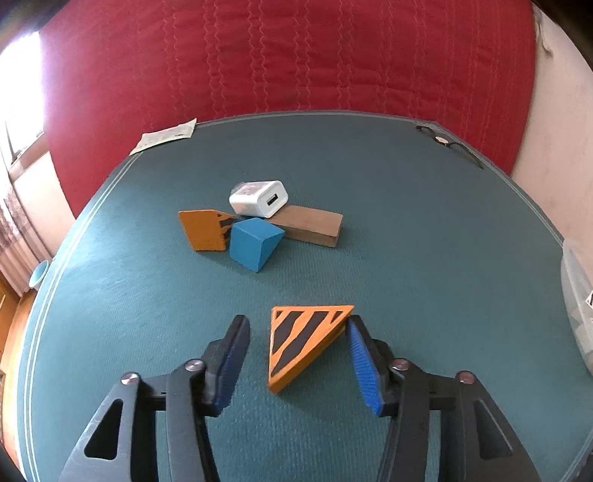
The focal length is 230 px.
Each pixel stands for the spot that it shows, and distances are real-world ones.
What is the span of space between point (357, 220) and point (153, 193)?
0.795 ft

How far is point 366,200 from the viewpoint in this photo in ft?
0.74

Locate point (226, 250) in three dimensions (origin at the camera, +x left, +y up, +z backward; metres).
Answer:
(0.055, -0.007, -0.179)

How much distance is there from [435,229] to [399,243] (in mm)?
51

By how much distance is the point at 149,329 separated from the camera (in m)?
0.13

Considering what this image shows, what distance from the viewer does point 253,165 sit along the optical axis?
0.28 meters

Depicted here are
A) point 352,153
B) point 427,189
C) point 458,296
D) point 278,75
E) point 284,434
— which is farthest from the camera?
point 278,75

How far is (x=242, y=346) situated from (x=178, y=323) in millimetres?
62

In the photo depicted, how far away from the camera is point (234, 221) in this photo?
0.581 feet

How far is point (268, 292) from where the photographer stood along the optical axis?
151mm

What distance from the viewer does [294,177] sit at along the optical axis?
0.26m

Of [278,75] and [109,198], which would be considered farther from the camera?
[278,75]

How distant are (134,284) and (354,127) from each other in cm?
42.7

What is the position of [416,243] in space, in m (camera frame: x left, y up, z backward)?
(-0.103, -0.001, -0.182)

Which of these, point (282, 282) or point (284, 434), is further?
point (282, 282)

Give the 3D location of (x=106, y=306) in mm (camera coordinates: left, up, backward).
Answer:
(156, -49, -138)

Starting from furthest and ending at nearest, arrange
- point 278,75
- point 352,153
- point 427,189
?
point 278,75 → point 352,153 → point 427,189

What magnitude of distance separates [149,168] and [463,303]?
43.2cm

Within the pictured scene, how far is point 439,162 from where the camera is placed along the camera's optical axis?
1.025 feet

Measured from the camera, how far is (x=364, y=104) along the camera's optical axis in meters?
0.50

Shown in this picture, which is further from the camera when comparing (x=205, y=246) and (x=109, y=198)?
(x=109, y=198)

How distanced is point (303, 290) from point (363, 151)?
25.1 centimetres

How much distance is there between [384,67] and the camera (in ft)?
1.41
